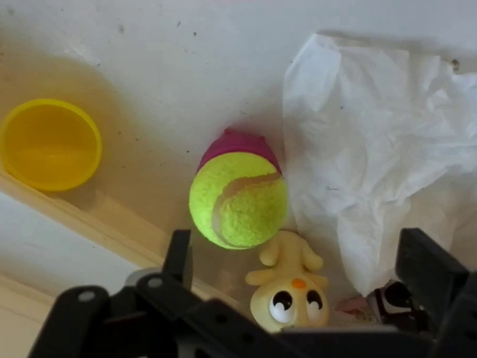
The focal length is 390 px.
### In this image, is the tennis ball narrower than 11 cm?
yes

### How much distance lies between the yellow cup at (50, 145) and the tennis ball at (238, 203), point to point (centimeters)?
approx. 14.2 cm

### How far away does the magenta cup at (237, 142) sit from the point where this was shot (centimeters)?
approx. 25.3 cm

